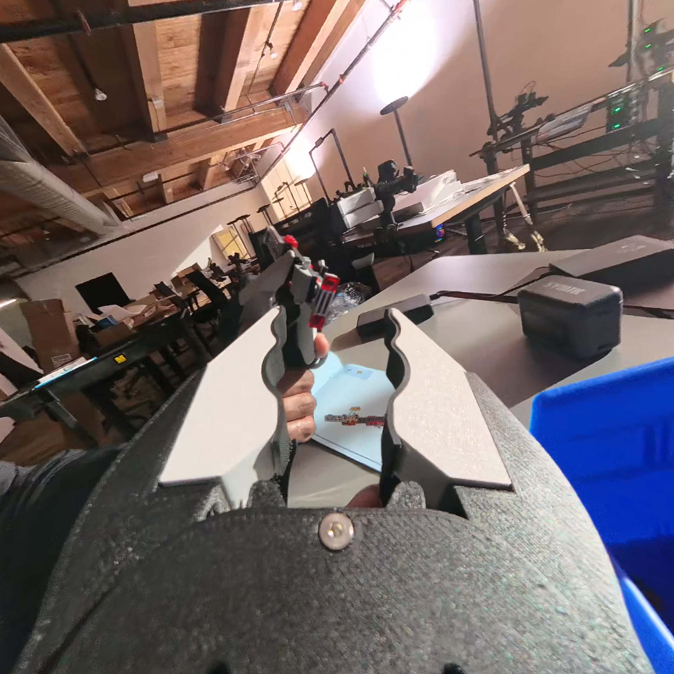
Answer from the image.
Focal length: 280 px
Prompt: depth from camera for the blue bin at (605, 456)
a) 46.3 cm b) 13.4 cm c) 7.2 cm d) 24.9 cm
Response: b)

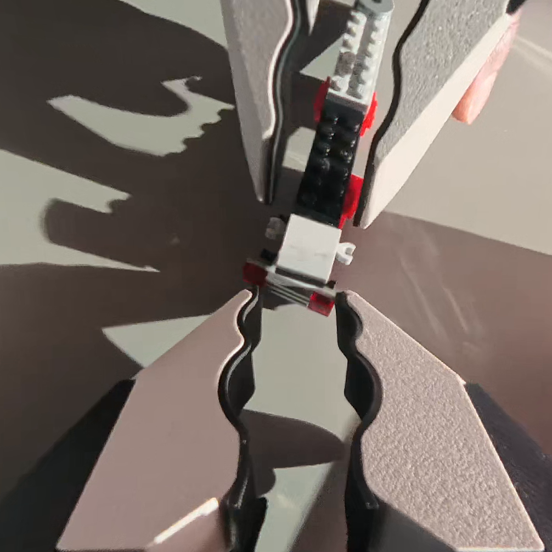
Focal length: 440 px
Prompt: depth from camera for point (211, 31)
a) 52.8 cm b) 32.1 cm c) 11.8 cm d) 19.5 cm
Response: d)

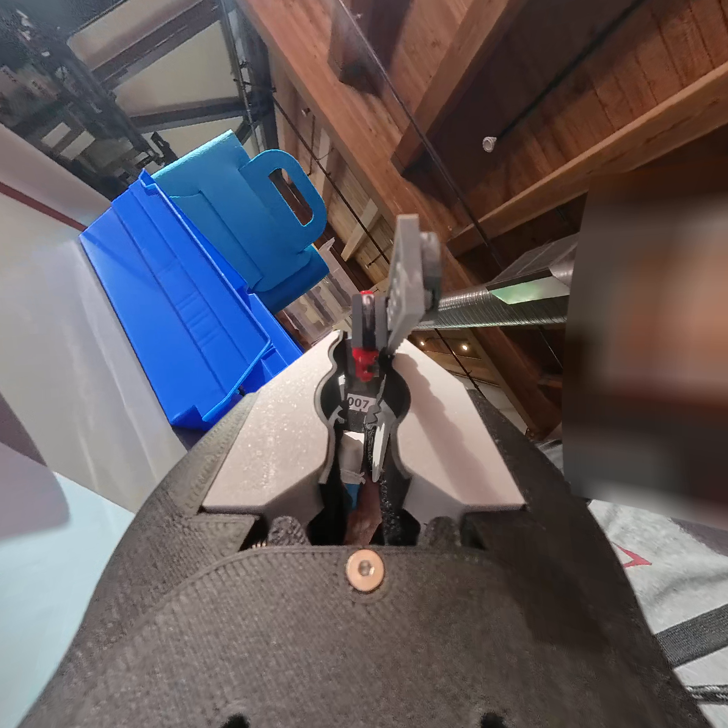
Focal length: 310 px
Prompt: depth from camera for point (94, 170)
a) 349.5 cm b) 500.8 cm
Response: a)

